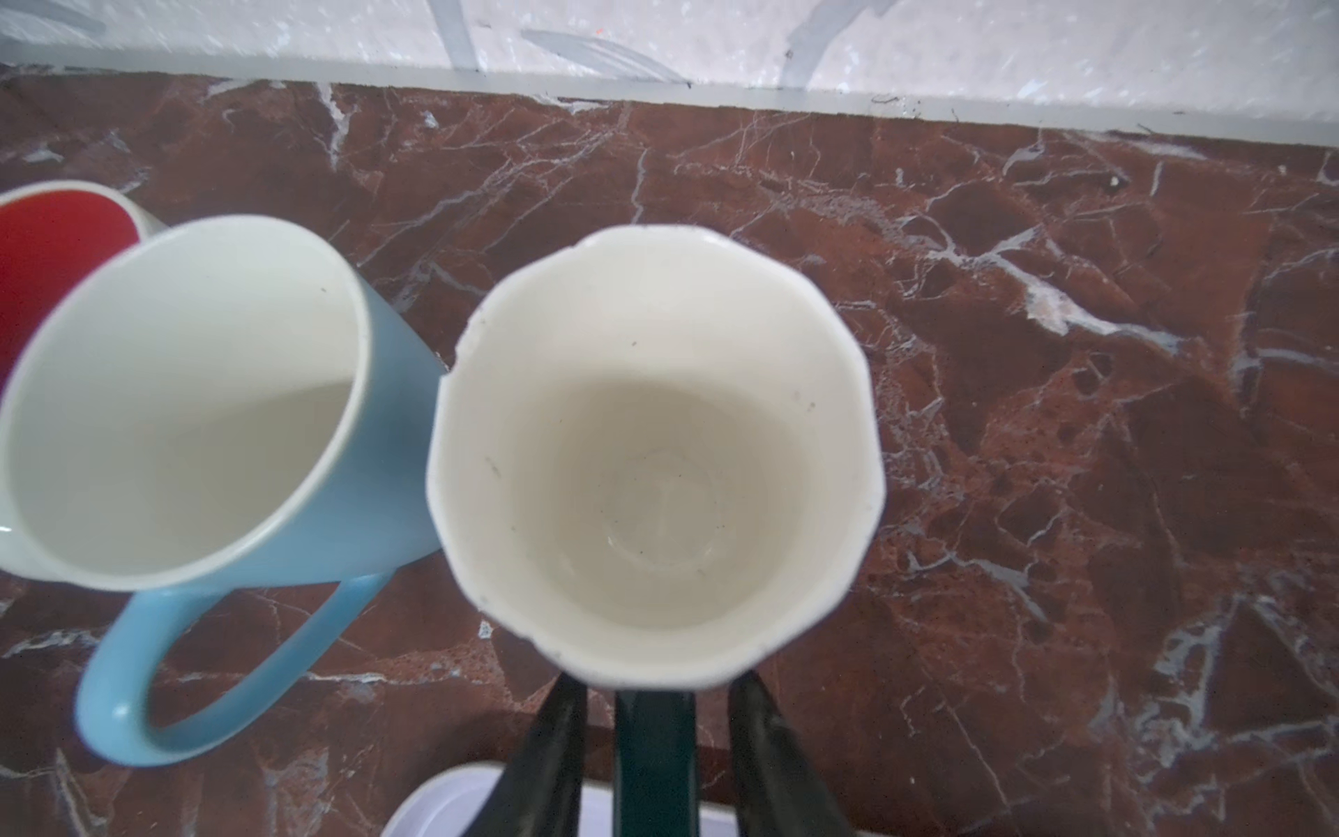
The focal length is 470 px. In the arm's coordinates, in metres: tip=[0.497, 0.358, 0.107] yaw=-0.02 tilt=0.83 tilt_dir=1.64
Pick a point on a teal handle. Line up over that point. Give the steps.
Teal handle: pixel (654, 752)
Going straight down, the gripper lands at: (646, 691)
Gap right in the picture ≈ 0.002 m
Gap up in the picture ≈ -0.008 m
Picture right, in the arm's axes = (cos(yaw), sin(yaw)) = (cos(-0.02), sin(-0.02)) = (1.000, -0.020)
Picture up, in the arm's axes = (-sin(yaw), cos(yaw)) = (0.020, 1.000)
Move = gap right × picture right + gap up × picture up = 0.002 × (1.000, -0.020) + (-0.008) × (0.020, 1.000) = (0.002, -0.008) m
New position = tip + move = (0.497, 0.358) + (0.002, -0.008) = (0.499, 0.350) m
Distance to move = √(0.002² + (-0.008)²) = 0.008 m
Lined up to begin with (within 0.02 m)? 0.008 < 0.02, so yes
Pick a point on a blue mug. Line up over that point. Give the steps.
Blue mug: pixel (217, 406)
Going straight down, the gripper lands at: (646, 691)
Gap right in the picture ≈ -0.131 m
Gap up in the picture ≈ 0.067 m
Picture right, in the arm's axes = (cos(yaw), sin(yaw)) = (cos(-0.02), sin(-0.02)) = (1.000, -0.020)
Picture up, in the arm's axes = (-sin(yaw), cos(yaw)) = (0.020, 1.000)
Move = gap right × picture right + gap up × picture up = -0.131 × (1.000, -0.020) + 0.067 × (0.020, 1.000) = (-0.130, 0.070) m
New position = tip + move = (0.497, 0.358) + (-0.130, 0.070) = (0.367, 0.428) m
Distance to move = √((-0.130)² + 0.070²) = 0.148 m
Lined up to begin with (within 0.02 m)? 0.148 ≥ 0.02, so no
